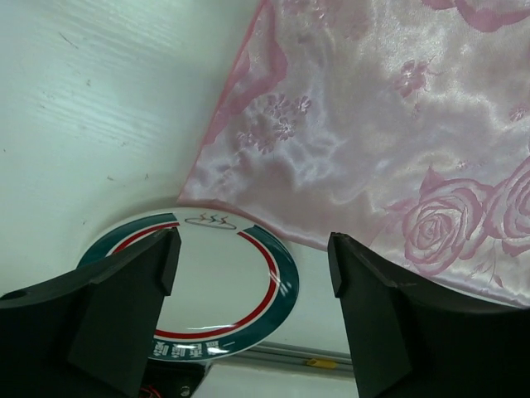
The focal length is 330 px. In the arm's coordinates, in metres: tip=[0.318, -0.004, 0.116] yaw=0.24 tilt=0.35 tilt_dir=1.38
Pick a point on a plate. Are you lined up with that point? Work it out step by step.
Plate: pixel (236, 283)
Going straight down, the gripper lands at: (236, 151)
Gap right in the picture ≈ -0.006 m
Gap up in the picture ≈ -0.143 m
Picture right, in the arm's axes = (cos(yaw), sin(yaw)) = (cos(0.24), sin(0.24)) = (0.971, 0.238)
Picture up, in the arm's axes = (-sin(yaw), cos(yaw)) = (-0.238, 0.971)
Move = gap right × picture right + gap up × picture up = -0.006 × (0.971, 0.238) + (-0.143) × (-0.238, 0.971) = (0.028, -0.140) m
New position = tip + move = (0.318, -0.004) + (0.028, -0.140) = (0.346, -0.144) m
Distance to move = √(0.028² + (-0.140)²) = 0.143 m
Lined up (within 0.02 m)? 0.143 ≥ 0.02, so no
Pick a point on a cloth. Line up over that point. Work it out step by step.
Cloth: pixel (370, 120)
Going straight down, the gripper lands at: (236, 151)
Gap right in the picture ≈ 0.097 m
Gap up in the picture ≈ 0.018 m
Picture right, in the arm's axes = (cos(yaw), sin(yaw)) = (cos(0.24), sin(0.24)) = (0.971, 0.238)
Picture up, in the arm's axes = (-sin(yaw), cos(yaw)) = (-0.238, 0.971)
Move = gap right × picture right + gap up × picture up = 0.097 × (0.971, 0.238) + 0.018 × (-0.238, 0.971) = (0.090, 0.041) m
New position = tip + move = (0.318, -0.004) + (0.090, 0.041) = (0.408, 0.037) m
Distance to move = √(0.090² + 0.041²) = 0.099 m
Already lined up (within 0.02 m)? 0.099 ≥ 0.02, so no
